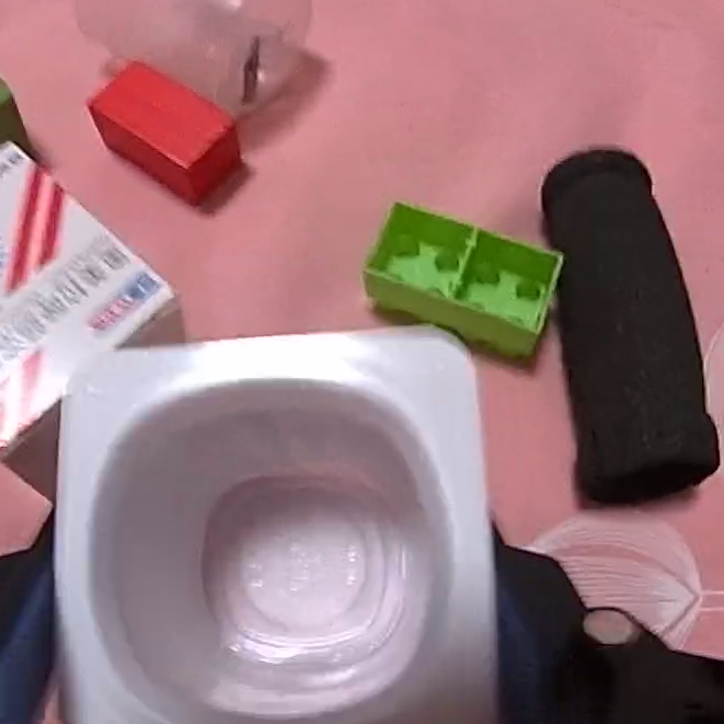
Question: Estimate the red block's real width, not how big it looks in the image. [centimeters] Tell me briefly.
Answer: Somewhere near 2.5 centimeters.

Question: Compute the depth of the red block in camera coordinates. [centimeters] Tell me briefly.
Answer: The depth is 16.9 centimeters.

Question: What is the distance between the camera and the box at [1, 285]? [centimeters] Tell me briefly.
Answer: Its depth is about 11.7 centimeters.

